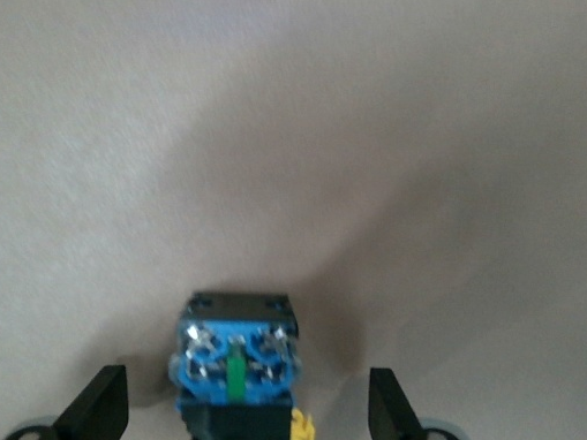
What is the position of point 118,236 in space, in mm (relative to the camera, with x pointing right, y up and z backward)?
(-57, -5, -145)

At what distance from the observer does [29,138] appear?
5.45 inches

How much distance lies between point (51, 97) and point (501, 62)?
0.144 metres

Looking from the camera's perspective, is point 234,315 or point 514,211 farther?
point 514,211

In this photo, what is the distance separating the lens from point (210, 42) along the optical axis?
0.138m

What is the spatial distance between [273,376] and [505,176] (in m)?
0.100

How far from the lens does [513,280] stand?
0.511 feet

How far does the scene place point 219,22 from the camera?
5.43 inches

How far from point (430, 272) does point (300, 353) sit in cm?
5.2

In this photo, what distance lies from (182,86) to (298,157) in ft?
0.140

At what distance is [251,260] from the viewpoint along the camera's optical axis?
149mm

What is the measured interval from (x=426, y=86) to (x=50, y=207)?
12.8 cm

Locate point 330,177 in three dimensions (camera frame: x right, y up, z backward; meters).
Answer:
(0.012, 0.014, -0.146)

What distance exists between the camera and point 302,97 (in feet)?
0.467

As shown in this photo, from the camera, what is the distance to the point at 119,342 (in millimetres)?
149

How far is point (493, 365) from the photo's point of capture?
16.0cm

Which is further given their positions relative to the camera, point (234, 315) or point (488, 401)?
point (488, 401)

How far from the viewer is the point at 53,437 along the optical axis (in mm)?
108

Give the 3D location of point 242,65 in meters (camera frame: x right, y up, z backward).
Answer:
(-0.016, 0.049, -0.140)

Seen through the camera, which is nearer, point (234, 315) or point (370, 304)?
point (234, 315)

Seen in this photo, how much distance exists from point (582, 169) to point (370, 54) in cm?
8.2
